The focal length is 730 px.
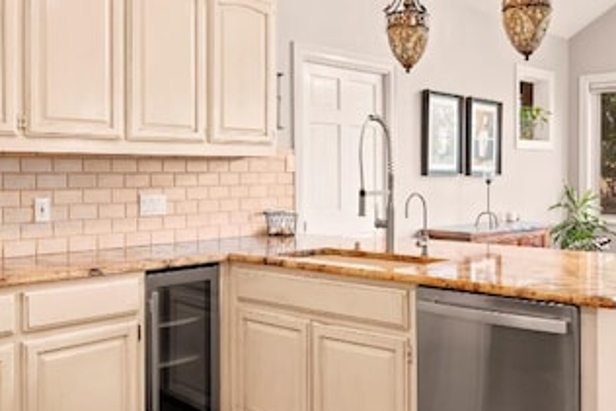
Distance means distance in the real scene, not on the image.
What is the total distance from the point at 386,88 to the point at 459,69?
1.00 m

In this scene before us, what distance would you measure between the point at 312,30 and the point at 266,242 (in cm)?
146

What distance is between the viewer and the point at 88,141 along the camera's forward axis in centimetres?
306

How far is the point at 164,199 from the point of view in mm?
3716

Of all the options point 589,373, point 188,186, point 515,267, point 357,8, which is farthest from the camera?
point 357,8

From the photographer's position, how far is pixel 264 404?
10.5ft

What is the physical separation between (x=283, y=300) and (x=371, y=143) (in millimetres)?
2188

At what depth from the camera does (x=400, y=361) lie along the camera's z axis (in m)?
2.66

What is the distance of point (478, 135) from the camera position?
19.5ft

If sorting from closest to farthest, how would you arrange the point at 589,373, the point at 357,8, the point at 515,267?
the point at 589,373 < the point at 515,267 < the point at 357,8

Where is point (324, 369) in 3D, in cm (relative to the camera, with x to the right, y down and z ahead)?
(7, 64, 292)

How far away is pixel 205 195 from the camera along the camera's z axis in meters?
3.90

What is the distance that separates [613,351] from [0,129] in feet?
7.48

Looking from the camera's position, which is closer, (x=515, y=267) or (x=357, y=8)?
(x=515, y=267)

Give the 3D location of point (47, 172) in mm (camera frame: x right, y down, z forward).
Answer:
(-1148, -150, 3262)

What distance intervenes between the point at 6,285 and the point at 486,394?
5.50 feet

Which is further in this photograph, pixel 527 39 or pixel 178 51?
pixel 178 51

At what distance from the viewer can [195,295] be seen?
10.6ft

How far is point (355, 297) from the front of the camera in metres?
2.78

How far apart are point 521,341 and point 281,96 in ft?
7.77

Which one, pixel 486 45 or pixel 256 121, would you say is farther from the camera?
pixel 486 45

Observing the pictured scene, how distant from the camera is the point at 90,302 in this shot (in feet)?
9.27

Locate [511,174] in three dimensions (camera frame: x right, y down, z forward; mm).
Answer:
(1812, -281, 6456)
